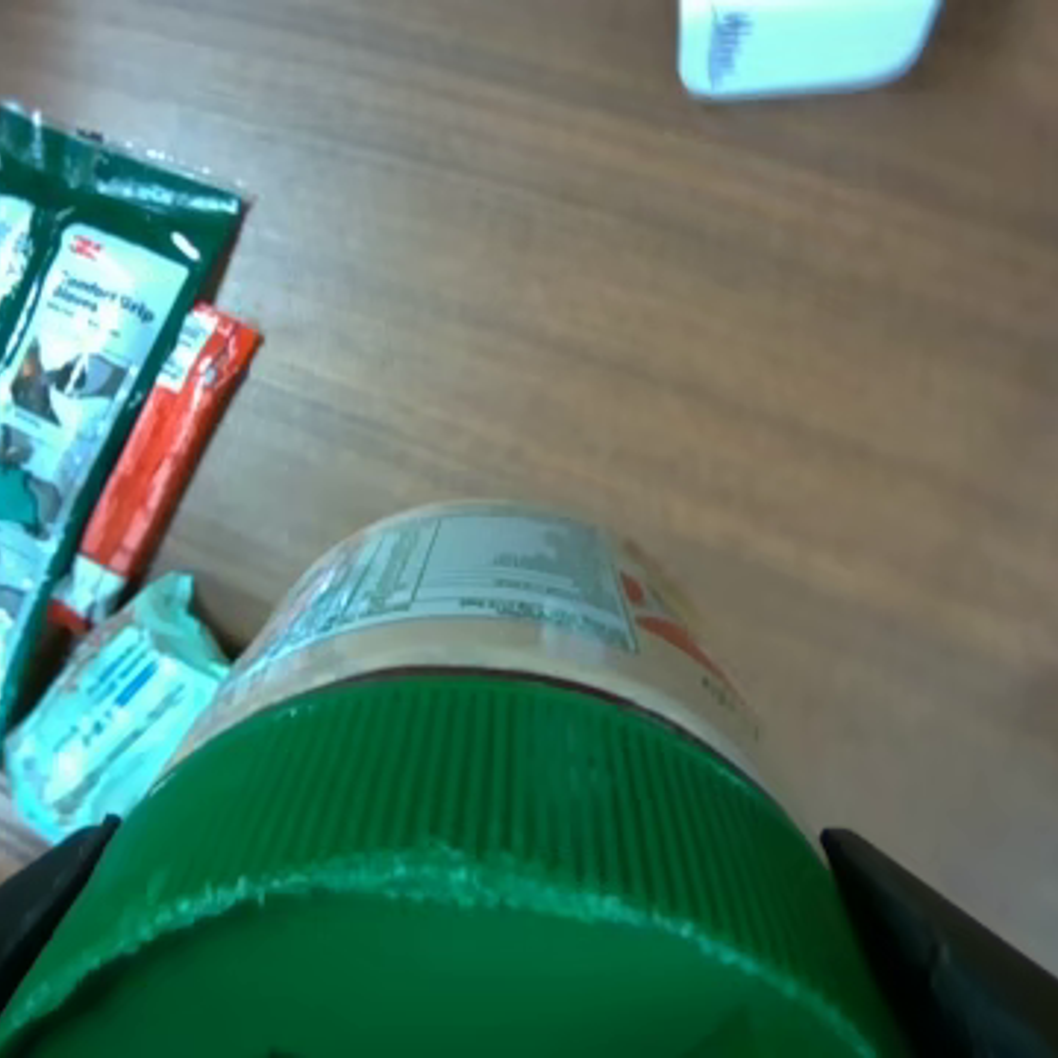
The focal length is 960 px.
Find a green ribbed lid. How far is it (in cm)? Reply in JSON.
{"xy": [454, 865], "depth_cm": 6.0}
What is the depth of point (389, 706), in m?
0.076
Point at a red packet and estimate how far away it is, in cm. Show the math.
Location: (218, 342)
Endpoints: (72, 630), (228, 317)
Size in the image = √((228 - 72)² + (630 - 317)²) = 350 px
Real size ≈ 15.2 cm
Distance from the camera = focal length · real size / size in the image = 960 · 15.2 / 350 = 41.7 cm
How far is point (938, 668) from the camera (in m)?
0.357
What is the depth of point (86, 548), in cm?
41.3
